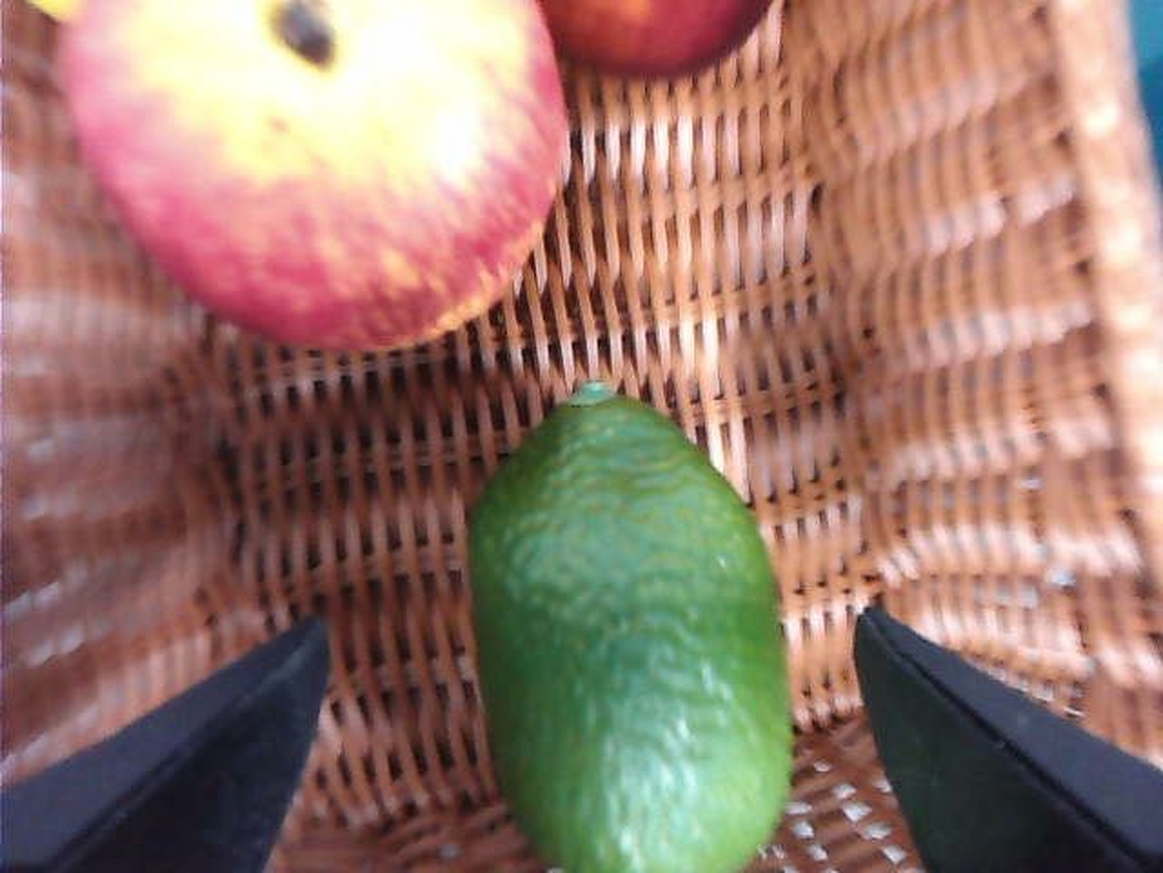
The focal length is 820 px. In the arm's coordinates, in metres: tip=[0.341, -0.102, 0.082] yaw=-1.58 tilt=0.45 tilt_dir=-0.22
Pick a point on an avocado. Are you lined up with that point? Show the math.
Avocado: pixel (627, 635)
Where the gripper would land: (601, 636)
Error right in the picture ≈ 0.003 m
Error up in the picture ≈ 0.001 m
Picture right, in the arm's axes = (cos(yaw), sin(yaw)) = (cos(-1.58), sin(-1.58)) = (-0.009, -1.000)
Picture up, in the arm's axes = (-sin(yaw), cos(yaw)) = (1.000, -0.009)
Move = error right * picture right + error up * picture up = 0.003 * (-0.009, -1.000) + 0.001 * (1.000, -0.009) = (0.001, -0.003) m
Target = tip + move = (0.341, -0.102) + (0.001, -0.003) = (0.342, -0.105) m
Length of the move = sqrt(0.001^2 + (-0.003)^2) = 0.003 m
Lined up (within 0.02 m)? 0.003 < 0.02, so yes
